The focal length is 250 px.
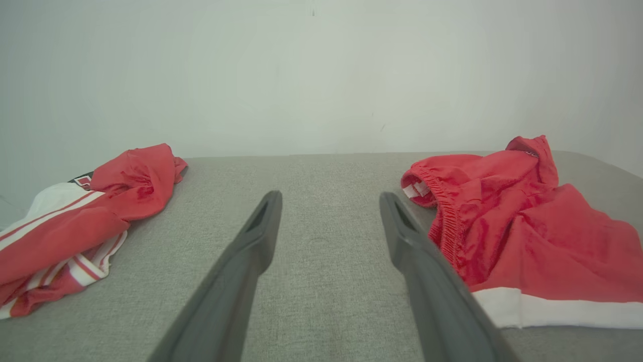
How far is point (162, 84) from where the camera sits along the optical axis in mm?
538

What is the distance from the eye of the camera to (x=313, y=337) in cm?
18.0

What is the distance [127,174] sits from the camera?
1.036 ft

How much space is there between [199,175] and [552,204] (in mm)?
475

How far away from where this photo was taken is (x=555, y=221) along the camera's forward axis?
0.832 ft

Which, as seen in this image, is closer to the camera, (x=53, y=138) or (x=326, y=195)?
(x=326, y=195)

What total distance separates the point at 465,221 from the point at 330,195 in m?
0.16

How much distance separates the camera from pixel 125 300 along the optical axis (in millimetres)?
201

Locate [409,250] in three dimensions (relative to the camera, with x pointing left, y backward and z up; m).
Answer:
(-0.029, -0.080, -0.025)

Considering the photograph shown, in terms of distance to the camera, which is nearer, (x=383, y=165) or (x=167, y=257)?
(x=167, y=257)

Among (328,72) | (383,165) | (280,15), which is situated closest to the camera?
(383,165)

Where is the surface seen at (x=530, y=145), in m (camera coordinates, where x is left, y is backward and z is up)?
(-0.287, -0.332, 0.038)

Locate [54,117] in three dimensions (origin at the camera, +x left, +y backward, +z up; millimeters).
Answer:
(614, -538, 128)

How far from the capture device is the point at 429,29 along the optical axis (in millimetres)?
548

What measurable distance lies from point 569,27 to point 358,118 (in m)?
0.57

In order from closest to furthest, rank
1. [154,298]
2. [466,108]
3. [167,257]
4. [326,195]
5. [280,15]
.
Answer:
[154,298] < [167,257] < [326,195] < [280,15] < [466,108]

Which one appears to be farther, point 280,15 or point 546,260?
point 280,15

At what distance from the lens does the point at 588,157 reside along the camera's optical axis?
453mm

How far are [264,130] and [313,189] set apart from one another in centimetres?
32.6

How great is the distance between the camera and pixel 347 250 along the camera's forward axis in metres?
0.25

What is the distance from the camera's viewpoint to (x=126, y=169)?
31.9cm

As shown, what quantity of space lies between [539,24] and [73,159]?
1188mm

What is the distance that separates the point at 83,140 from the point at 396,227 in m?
0.78
